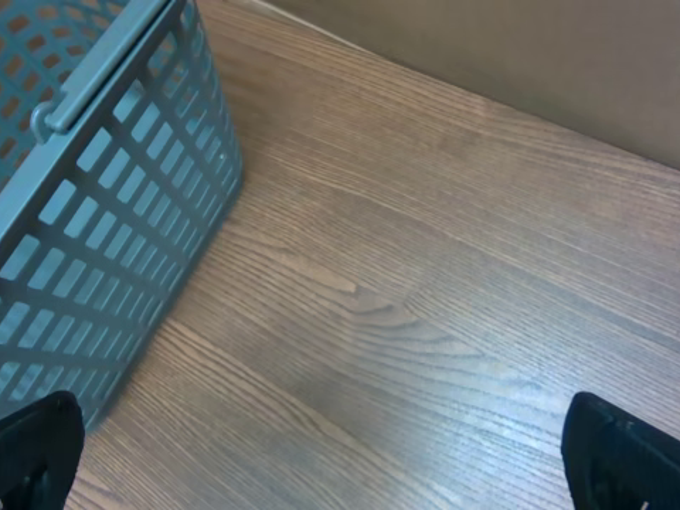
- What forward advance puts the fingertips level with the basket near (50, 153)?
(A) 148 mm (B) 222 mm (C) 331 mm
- A
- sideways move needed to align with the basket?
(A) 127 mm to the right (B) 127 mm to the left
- B
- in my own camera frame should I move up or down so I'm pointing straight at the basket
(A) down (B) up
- B
